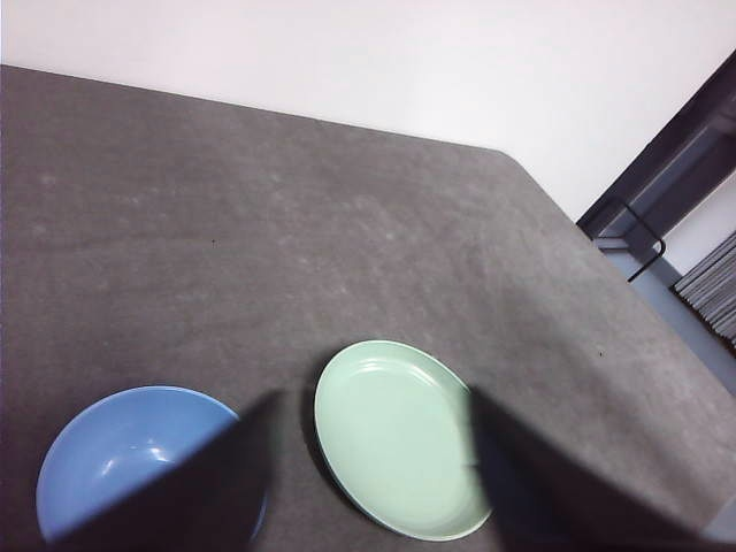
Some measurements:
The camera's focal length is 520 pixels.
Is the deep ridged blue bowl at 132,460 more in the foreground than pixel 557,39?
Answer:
yes
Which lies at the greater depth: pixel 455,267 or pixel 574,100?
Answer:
pixel 574,100
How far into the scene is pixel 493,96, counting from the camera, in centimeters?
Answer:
106.0 cm
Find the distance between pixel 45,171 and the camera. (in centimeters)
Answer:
52.5 cm
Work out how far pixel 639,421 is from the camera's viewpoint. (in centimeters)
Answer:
72.2 cm
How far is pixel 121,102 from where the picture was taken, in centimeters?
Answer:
66.2 cm
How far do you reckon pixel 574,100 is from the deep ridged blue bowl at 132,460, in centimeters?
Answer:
117.2 cm
